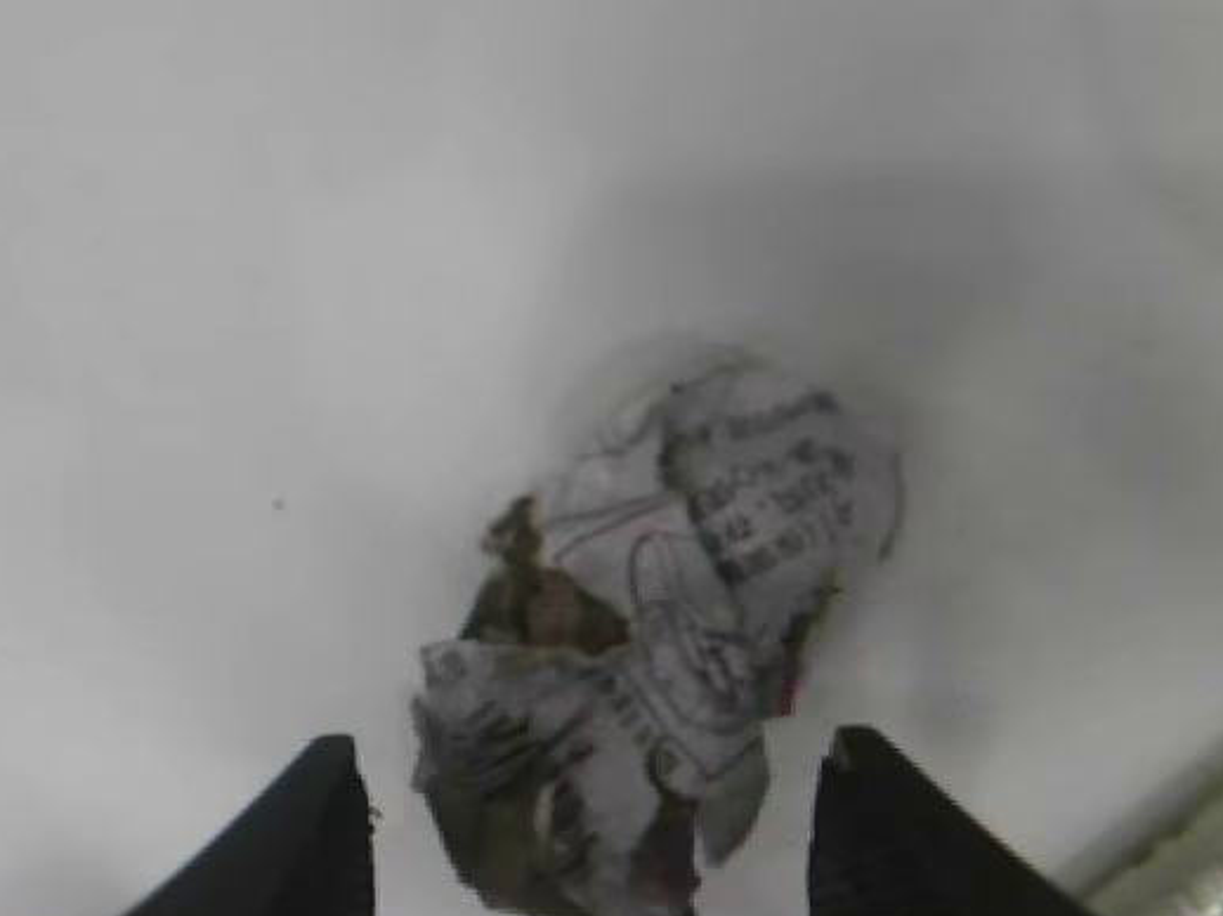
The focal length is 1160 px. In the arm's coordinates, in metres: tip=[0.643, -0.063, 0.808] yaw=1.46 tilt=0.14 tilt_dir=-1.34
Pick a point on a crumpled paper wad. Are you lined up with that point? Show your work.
Crumpled paper wad: at (641, 674)
Going straight down, the gripper lands at: (585, 764)
Offset right in the image ≈ 0.006 m
Offset up in the image ≈ 0.015 m
Image right, in the arm's axes = (cos(yaw), sin(yaw)) = (cos(1.46), sin(1.46)) = (0.111, 0.994)
Image up, in the arm's axes = (-sin(yaw), cos(yaw)) = (-0.994, 0.111)
Move = offset right × image right + offset up × image up = 0.006 × (0.111, 0.994) + 0.015 × (-0.994, 0.111) = (-0.014, 0.008) m
New position = tip + move = (0.643, -0.063) + (-0.014, 0.008) = (0.629, -0.055) m
Length of the move = √((-0.014)² + 0.008²) = 0.016 m
Lined up (within 0.02 m)? 0.016 < 0.02, so yes
